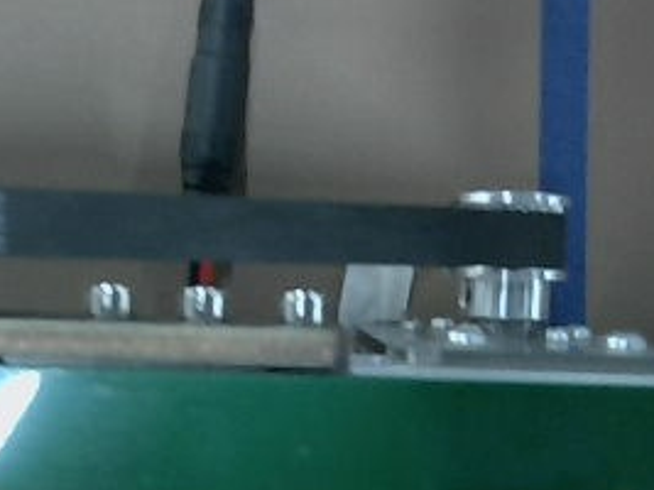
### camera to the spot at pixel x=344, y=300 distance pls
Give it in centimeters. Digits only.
21.2

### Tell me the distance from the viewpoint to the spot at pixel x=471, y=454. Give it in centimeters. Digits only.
16.6

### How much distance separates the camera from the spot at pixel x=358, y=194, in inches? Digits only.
9.2

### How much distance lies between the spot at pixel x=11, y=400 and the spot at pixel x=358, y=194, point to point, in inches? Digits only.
3.8

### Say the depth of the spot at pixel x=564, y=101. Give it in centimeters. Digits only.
23.8

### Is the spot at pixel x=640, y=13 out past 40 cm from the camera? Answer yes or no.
No.

